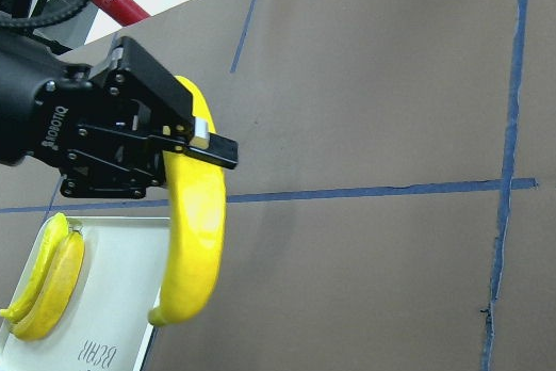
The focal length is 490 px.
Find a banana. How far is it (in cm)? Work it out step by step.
Pixel: (54, 232)
Opposite edges: (9, 320), (65, 217)
Apparent size = √((65 - 9)² + (320 - 217)²) = 117 px
Physical size ≈ 18.3 cm
Depth = focal length · physical size / apparent size = 490 · 18.3 / 117 = 76.6 cm
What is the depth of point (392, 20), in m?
0.573
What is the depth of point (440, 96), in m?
0.496
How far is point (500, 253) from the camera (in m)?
0.406
